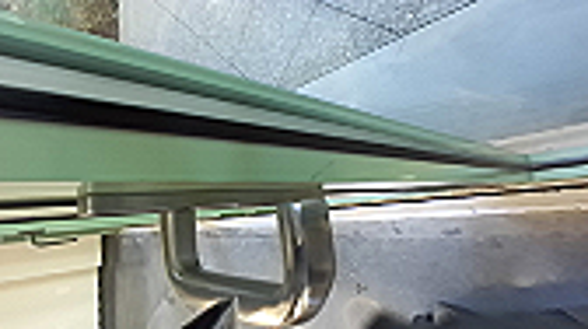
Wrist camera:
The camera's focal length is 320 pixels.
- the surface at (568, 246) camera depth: 86 cm
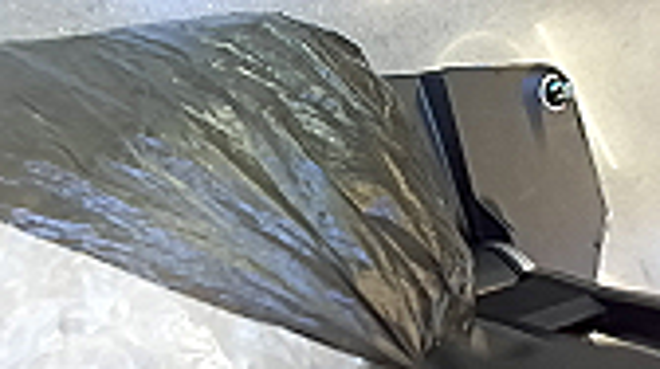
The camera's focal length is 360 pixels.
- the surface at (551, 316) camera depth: 28 cm
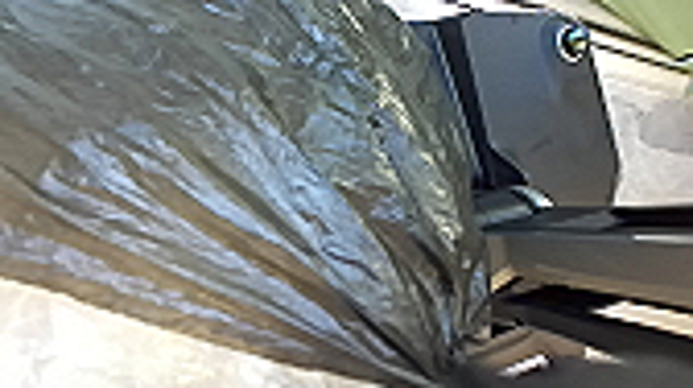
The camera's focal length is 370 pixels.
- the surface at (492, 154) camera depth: 50 cm
